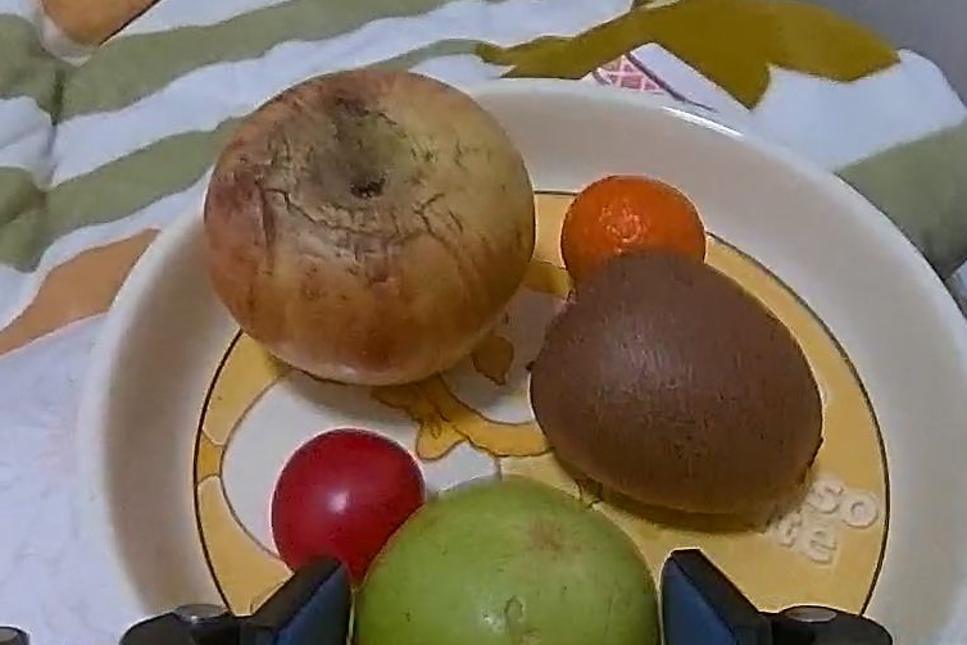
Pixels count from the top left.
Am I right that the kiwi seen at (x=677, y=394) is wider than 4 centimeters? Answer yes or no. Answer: yes
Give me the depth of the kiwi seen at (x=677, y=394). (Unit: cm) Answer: around 18.6 centimeters
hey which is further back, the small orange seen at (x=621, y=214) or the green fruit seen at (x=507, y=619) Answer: the small orange
